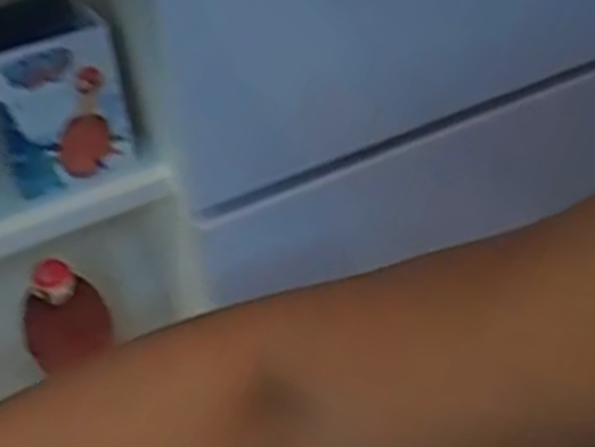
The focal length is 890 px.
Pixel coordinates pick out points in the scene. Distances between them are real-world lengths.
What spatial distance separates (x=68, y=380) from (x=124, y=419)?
3.3cm

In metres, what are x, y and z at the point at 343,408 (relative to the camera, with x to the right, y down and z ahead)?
(0.017, 0.069, 0.331)

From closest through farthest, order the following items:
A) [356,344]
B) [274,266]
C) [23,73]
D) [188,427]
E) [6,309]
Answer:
[356,344], [188,427], [23,73], [274,266], [6,309]

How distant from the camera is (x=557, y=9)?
0.988 m

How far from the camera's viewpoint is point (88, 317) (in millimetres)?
805

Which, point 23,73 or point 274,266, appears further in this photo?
point 274,266

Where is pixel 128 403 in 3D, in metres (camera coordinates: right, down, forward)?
(-0.070, 0.074, 0.369)

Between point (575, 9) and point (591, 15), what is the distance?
1.46 inches

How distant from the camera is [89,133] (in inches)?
26.13

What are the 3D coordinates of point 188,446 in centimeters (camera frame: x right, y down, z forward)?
(-4.4, 9.0, 36.1)

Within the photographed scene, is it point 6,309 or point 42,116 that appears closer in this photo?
point 42,116

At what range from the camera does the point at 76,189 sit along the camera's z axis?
0.676 m

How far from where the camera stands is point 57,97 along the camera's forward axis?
0.637 metres

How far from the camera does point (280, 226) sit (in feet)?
2.573

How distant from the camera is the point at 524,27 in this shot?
3.254 feet

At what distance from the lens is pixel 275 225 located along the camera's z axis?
30.89 inches

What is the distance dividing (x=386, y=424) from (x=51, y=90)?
407 millimetres

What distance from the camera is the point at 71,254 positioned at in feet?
3.047

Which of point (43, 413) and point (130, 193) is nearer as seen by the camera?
point (43, 413)

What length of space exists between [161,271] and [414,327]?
63.8 centimetres

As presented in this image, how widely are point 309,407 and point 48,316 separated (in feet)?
1.680

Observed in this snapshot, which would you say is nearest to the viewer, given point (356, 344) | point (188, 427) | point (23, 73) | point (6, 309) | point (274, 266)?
point (356, 344)

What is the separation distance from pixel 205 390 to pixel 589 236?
16.4cm
